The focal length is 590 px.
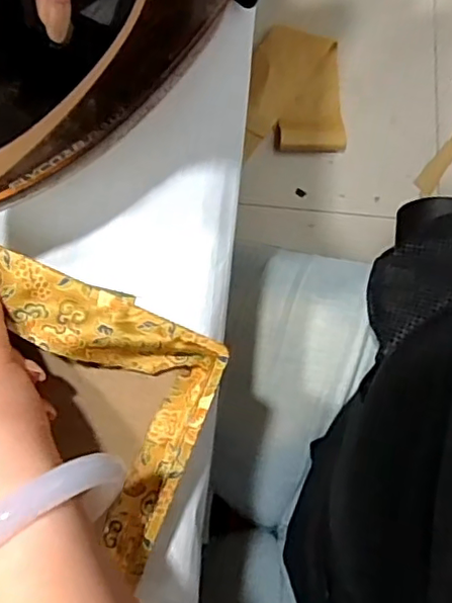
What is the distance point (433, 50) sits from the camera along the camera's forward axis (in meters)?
1.229

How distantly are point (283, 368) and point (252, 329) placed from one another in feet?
0.128

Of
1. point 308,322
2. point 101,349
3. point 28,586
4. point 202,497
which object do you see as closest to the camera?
point 28,586

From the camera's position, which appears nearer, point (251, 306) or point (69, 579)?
point (69, 579)

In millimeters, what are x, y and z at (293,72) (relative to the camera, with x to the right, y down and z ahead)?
(127, -459, 1176)

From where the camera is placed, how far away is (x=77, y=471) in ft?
0.758

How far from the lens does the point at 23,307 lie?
0.305m

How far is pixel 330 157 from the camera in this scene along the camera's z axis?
3.781 feet

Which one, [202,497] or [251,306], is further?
[251,306]

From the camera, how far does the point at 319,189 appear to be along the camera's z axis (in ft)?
3.759

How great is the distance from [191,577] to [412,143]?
1.053 meters

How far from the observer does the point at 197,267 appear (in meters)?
0.356

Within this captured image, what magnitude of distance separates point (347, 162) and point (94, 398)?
3.118 ft

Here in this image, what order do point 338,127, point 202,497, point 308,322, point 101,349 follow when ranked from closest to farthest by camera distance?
1. point 101,349
2. point 202,497
3. point 308,322
4. point 338,127

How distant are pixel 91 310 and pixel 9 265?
0.164ft

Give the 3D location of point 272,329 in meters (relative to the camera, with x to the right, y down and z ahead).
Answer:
(0.033, 0.020, 0.490)

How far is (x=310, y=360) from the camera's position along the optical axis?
483mm

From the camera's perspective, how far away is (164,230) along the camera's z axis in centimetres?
35.2

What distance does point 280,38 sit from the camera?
45.73 inches

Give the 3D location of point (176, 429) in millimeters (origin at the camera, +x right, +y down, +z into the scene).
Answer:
(-29, 68, 327)

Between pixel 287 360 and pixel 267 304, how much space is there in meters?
0.048

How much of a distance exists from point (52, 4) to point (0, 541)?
0.648 ft

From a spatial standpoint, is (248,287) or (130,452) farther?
(248,287)
